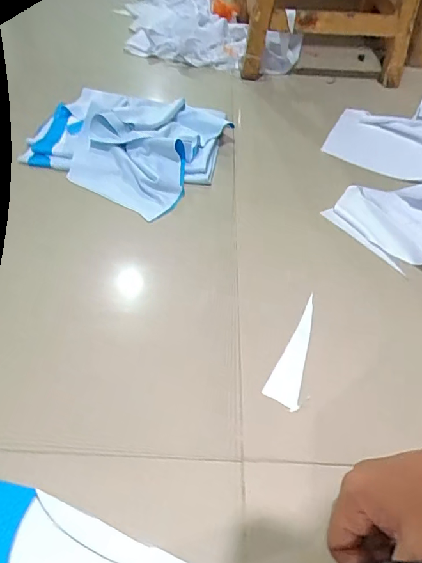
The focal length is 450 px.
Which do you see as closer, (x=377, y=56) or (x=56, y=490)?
(x=56, y=490)

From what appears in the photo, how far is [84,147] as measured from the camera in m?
0.671

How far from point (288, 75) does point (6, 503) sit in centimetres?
87.3

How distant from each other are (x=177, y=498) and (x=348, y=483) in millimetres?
144

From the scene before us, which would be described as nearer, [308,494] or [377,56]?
[308,494]

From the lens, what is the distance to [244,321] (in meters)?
0.635

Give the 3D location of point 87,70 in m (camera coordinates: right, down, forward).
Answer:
(-0.275, -0.472, 1.011)

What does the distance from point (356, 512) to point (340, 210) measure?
1.401 feet

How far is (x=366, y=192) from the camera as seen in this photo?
26.20 inches

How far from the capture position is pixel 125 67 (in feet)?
3.204

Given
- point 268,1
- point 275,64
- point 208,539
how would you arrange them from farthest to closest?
point 275,64 → point 268,1 → point 208,539

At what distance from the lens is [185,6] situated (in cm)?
103.5

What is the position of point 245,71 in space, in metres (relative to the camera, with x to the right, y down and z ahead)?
(0.066, -0.407, 0.877)

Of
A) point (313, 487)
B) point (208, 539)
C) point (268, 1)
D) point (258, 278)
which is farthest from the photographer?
point (268, 1)

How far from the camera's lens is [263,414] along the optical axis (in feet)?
1.423

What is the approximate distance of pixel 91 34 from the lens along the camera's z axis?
36.20 inches

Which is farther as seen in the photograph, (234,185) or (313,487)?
(234,185)

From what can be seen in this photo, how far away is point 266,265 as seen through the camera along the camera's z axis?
0.622 m

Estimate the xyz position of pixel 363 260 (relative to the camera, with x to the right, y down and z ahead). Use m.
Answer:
(0.205, -0.028, 0.608)

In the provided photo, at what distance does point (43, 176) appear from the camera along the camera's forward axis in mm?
663

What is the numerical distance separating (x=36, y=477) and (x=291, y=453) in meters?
0.223

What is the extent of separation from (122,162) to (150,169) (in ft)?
0.148

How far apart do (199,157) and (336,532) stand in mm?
525
